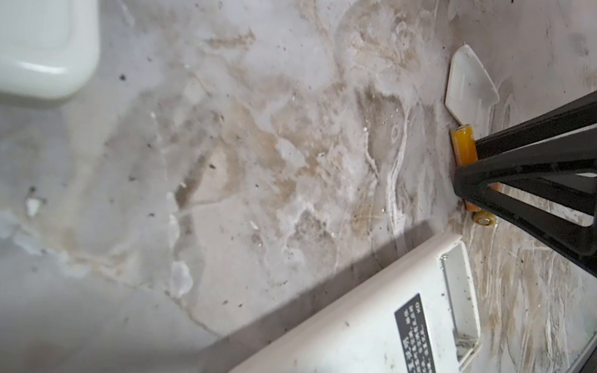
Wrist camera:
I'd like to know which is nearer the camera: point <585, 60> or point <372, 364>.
Point <372, 364>

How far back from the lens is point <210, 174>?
11 cm

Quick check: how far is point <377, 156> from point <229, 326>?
9 cm

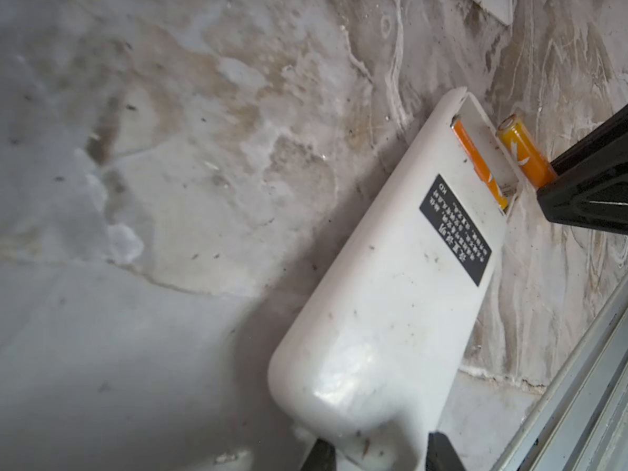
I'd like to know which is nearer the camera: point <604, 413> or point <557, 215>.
Point <557, 215>

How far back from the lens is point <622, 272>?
22 cm

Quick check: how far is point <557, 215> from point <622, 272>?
15 cm

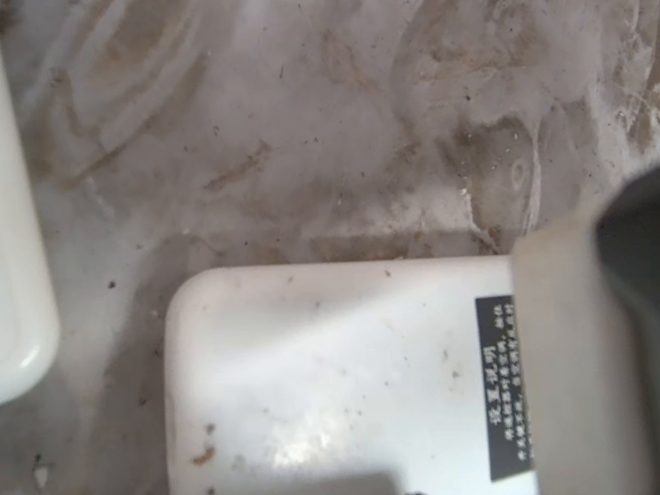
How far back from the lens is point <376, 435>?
10 cm

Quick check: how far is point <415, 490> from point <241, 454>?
4 cm

